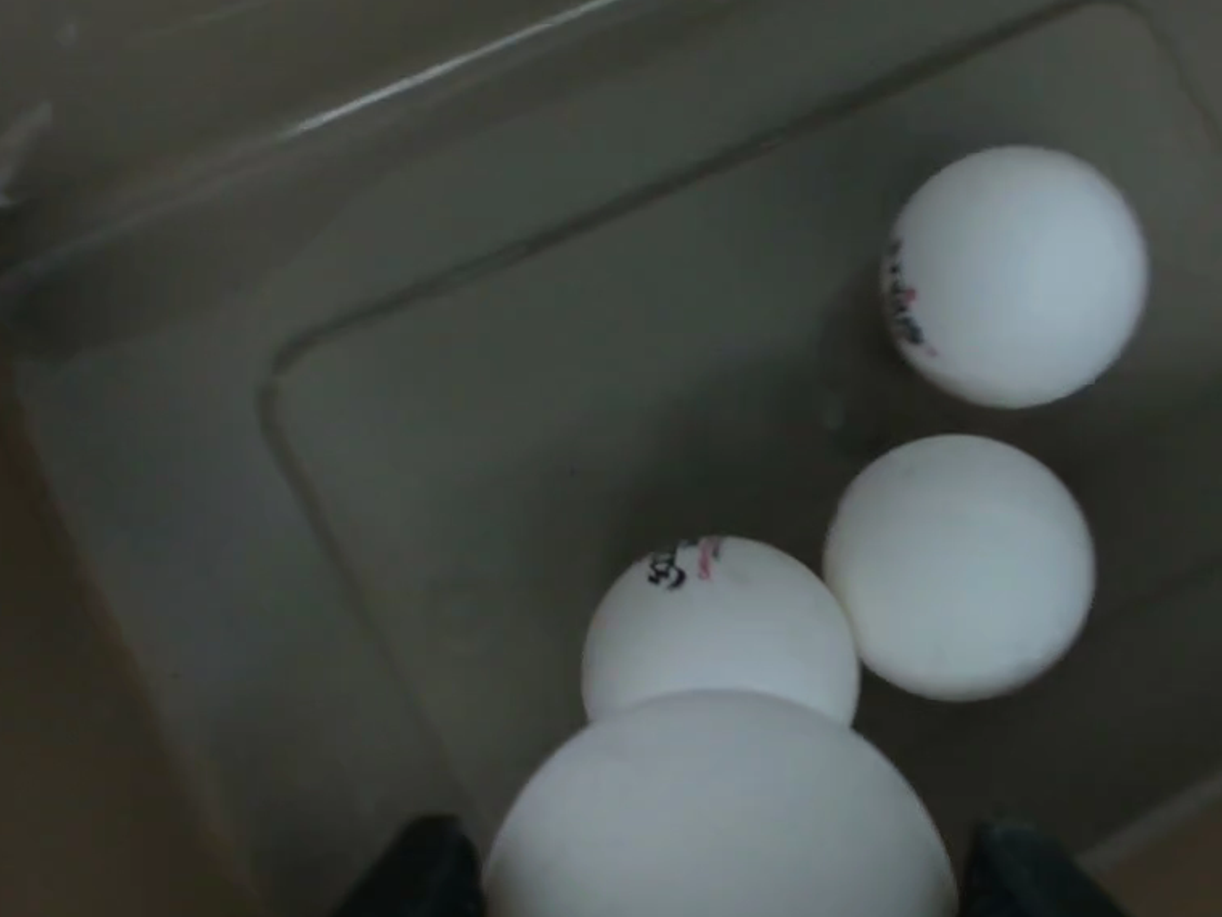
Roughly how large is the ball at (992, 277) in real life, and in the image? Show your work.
Physical size ~ 4.2 cm
Edges: (883, 277), (1147, 277)
Size in pixels = 1147 - 883 = 264 px
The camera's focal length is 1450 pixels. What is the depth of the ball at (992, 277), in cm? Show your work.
Depth = focal length * physical size / size in pixels = 1450 * 4.2 / 264 = 23.1 cm
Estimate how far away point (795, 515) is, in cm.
24.6
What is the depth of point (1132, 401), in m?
0.262
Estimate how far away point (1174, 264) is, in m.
0.269
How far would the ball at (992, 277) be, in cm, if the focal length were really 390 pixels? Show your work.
Depth = focal length * physical size / size in pixels = 390 * 4.2 / 264 = 6.2 cm
